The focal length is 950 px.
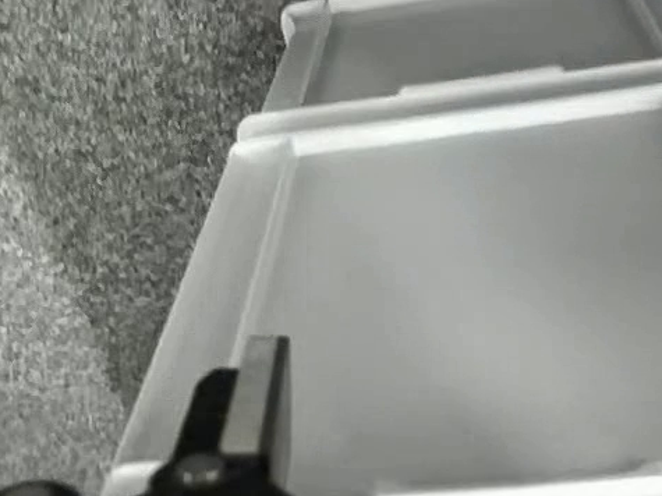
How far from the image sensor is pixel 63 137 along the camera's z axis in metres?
1.120

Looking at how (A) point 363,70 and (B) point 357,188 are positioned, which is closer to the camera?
(B) point 357,188

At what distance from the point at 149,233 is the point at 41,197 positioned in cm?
13.6

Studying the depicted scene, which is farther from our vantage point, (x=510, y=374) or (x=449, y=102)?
(x=449, y=102)

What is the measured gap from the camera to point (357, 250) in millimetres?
605

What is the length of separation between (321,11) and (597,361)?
599mm

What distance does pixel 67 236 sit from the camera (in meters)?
1.201

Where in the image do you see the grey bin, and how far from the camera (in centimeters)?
[499,270], 56.3 centimeters

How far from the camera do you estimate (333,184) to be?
673mm

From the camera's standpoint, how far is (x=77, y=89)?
108.3 centimetres

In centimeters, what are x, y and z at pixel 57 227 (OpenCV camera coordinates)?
(-33.8, -2.5, 119.4)

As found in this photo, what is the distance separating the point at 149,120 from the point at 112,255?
20.5 centimetres

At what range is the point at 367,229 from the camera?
2.047 feet

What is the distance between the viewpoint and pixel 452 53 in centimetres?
86.3

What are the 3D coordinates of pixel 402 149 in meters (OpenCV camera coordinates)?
(0.053, -0.072, 0.700)

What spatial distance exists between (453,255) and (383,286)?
48 mm

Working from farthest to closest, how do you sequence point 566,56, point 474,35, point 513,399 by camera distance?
point 474,35, point 566,56, point 513,399

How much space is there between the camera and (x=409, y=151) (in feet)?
2.291
